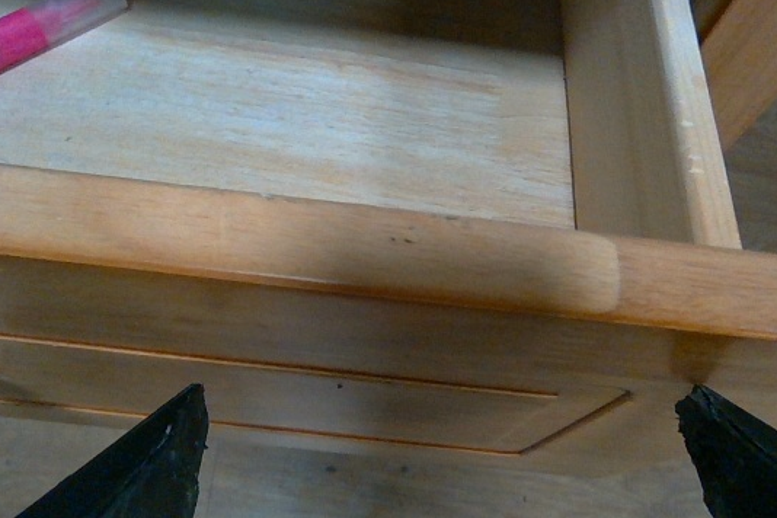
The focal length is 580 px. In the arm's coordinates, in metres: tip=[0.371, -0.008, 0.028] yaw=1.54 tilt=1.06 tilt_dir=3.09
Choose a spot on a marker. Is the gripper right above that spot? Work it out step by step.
Marker: at (10, 44)
Going straight down, the gripper lands at: (434, 399)
Offset right in the image ~ -0.152 m
Offset up in the image ~ 0.151 m
Image right, in the arm's axes = (cos(yaw), sin(yaw)) = (cos(1.54), sin(1.54)) = (0.031, 1.000)
Image up, in the arm's axes = (-sin(yaw), cos(yaw)) = (-1.000, 0.031)
Move = offset right * image right + offset up * image up = -0.152 * (0.031, 1.000) + 0.151 * (-1.000, 0.031) = (-0.156, -0.147) m
New position = tip + move = (0.371, -0.008) + (-0.156, -0.147) = (0.215, -0.155) m
Distance to move = sqrt((-0.156)**2 + (-0.147)**2) = 0.214 m
Lined up (within 0.02 m)? 0.214 >= 0.02, so no
